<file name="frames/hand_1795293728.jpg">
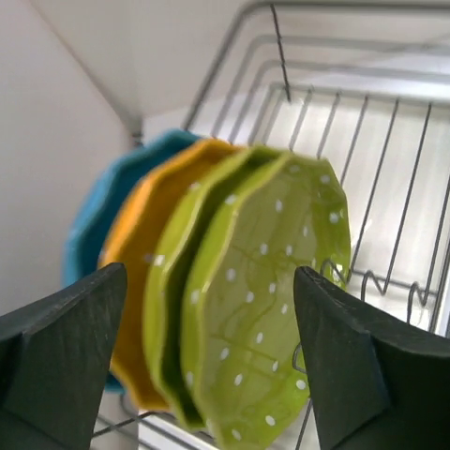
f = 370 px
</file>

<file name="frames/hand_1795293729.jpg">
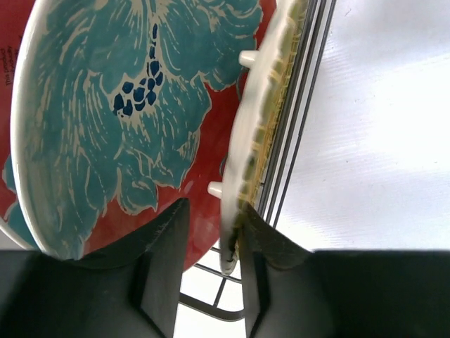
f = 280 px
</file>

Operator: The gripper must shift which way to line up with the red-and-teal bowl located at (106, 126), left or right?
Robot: left
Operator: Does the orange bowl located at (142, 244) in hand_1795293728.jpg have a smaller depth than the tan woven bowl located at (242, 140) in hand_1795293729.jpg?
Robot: no
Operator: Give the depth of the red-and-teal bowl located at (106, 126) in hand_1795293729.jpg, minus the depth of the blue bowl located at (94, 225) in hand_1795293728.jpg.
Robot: -7.9 cm
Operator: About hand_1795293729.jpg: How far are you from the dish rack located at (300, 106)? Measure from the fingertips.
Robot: about 18.7 cm
